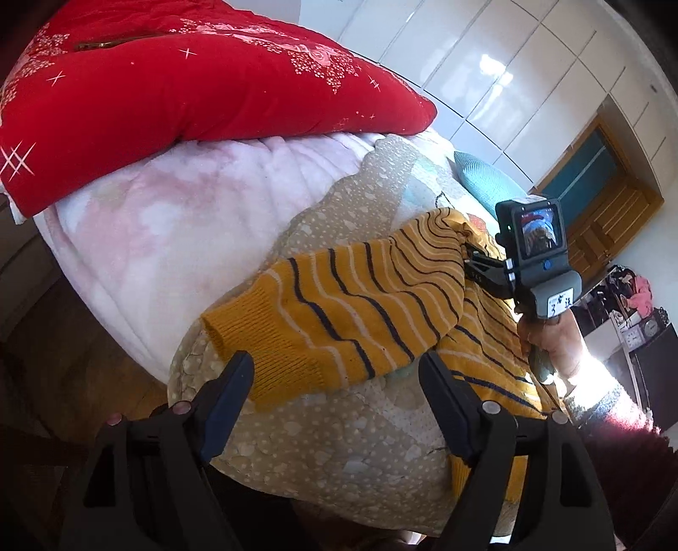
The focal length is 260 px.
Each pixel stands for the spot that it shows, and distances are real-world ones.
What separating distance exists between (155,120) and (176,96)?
1.15 inches

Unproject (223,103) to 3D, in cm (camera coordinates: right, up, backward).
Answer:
(-12.1, 19.3, -21.1)

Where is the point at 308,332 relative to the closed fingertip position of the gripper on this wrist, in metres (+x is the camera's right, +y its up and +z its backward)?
(-0.018, 0.002, -0.039)

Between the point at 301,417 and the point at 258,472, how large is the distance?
0.188ft

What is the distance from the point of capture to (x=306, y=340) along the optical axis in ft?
0.54

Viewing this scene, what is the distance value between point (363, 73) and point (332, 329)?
0.48m

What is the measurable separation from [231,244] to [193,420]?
157 mm

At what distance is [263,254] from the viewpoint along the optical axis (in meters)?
0.21

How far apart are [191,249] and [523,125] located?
2.43 meters

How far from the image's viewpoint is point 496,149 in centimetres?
167.2

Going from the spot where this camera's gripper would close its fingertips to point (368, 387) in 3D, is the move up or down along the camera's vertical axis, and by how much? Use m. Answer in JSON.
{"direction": "down", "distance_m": 0.040}

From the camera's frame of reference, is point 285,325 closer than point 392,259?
Yes

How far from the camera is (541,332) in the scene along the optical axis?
231 millimetres

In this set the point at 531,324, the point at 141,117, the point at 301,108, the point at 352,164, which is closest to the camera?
the point at 141,117

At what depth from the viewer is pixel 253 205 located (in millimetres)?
242

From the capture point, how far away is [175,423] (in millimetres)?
60

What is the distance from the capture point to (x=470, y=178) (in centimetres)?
62.7

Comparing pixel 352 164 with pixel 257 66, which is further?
pixel 352 164

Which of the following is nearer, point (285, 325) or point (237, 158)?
point (285, 325)

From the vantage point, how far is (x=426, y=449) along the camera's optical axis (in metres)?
0.17

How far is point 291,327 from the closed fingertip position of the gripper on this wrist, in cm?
4.7

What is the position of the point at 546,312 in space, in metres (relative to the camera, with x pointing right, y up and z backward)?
(0.214, -0.029, -0.201)

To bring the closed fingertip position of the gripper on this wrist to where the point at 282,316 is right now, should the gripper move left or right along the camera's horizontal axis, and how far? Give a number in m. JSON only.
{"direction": "left", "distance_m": 0.035}

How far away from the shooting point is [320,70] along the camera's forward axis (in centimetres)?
29.8

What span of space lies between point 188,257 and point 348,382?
144 millimetres

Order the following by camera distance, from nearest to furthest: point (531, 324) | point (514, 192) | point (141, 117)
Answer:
1. point (141, 117)
2. point (531, 324)
3. point (514, 192)

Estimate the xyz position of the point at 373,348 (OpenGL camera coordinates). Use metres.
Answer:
(0.026, -0.045, -0.177)
